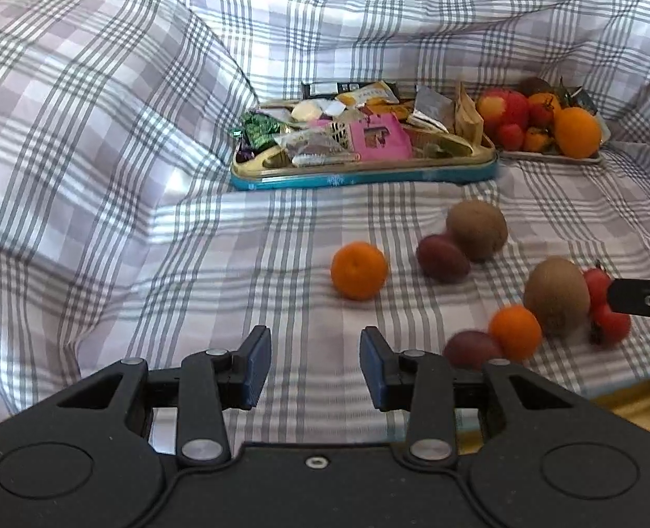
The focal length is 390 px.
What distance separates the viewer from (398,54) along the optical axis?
0.51m

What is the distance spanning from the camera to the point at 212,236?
0.37 m

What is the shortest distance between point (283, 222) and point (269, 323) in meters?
0.12

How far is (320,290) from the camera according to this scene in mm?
305

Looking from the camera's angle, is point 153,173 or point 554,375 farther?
point 153,173

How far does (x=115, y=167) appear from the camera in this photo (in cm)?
33.4

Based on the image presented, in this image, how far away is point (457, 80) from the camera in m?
0.52

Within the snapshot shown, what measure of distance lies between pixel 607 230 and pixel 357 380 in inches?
12.48

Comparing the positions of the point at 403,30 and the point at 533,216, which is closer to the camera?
the point at 533,216

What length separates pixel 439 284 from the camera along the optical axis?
1.004 feet

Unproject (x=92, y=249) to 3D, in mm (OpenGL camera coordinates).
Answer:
(-219, 12, -321)

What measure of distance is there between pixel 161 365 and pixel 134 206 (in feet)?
0.60

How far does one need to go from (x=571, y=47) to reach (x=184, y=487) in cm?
65.8

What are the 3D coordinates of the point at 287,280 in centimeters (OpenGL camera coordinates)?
(-3.0, -1.3, -31.5)

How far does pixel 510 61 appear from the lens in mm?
483

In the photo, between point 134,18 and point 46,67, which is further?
point 134,18

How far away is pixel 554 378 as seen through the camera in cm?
23.2

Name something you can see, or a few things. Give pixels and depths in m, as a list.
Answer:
- teal tin (361, 175): 0.392 m
- purple fruit (442, 258): 0.293 m
- mandarin (358, 269): 0.284 m
- kiwi (476, 229): 0.301 m
